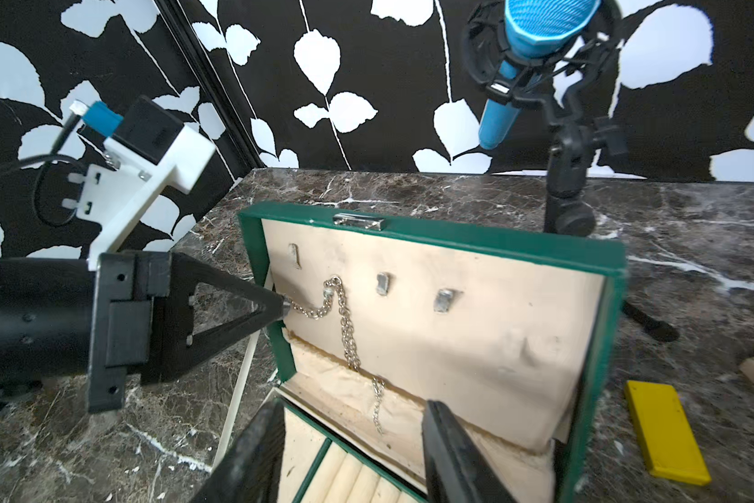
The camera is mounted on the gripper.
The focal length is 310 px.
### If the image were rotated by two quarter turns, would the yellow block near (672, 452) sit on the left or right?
left

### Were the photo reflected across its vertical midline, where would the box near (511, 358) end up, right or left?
left

